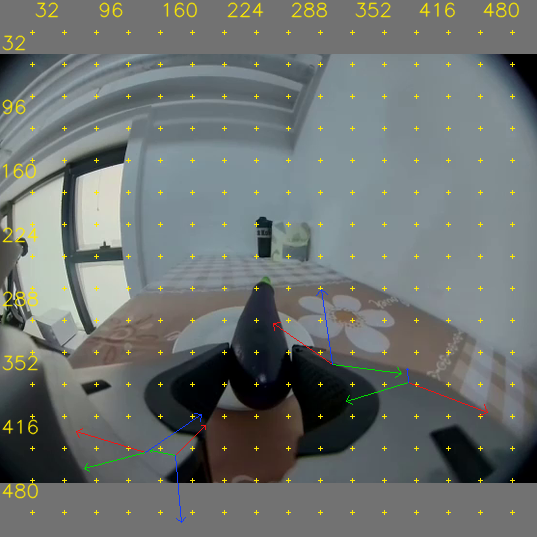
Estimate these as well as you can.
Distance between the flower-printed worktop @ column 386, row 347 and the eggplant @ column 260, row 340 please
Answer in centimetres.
The Euclidean distance from the flower-printed worktop @ column 386, row 347 to the eggplant @ column 260, row 340 measures 18.8 centimeters.

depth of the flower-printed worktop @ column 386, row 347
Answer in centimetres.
The scene depth at the flower-printed worktop @ column 386, row 347 is 15.5 centimeters.

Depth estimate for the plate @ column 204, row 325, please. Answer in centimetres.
The estimated depth of the plate @ column 204, row 325 from the camera is 17.7 centimeters.

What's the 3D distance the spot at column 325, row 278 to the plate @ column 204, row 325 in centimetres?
From the spot at column 325, row 278 to the plate @ column 204, row 325 it is 40.0 centimeters.

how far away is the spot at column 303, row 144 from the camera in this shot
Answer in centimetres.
The scene depth at the spot at column 303, row 144 is 70.5 centimeters.

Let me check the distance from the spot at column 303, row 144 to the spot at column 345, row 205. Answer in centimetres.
The estimated distance from the spot at column 345, row 205 to the spot at column 303, row 144 is 54.0 centimeters.

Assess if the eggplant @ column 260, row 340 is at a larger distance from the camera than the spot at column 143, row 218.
No.

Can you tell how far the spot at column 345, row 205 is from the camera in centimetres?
In camera coordinates, the spot at column 345, row 205 has a depth of 48.8 centimeters.

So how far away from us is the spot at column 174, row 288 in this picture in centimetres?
The range from the camera to the spot at column 174, row 288 is 31.5 centimeters.

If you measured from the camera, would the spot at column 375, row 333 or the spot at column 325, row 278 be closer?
Comparing the spot at column 375, row 333 with the spot at column 325, row 278, the nearer to the camera is the spot at column 375, row 333.

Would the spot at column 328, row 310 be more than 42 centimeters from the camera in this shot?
No.

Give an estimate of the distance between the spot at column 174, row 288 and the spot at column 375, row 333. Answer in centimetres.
distance from the spot at column 174, row 288 to the spot at column 375, row 333 is roughly 41.8 centimeters

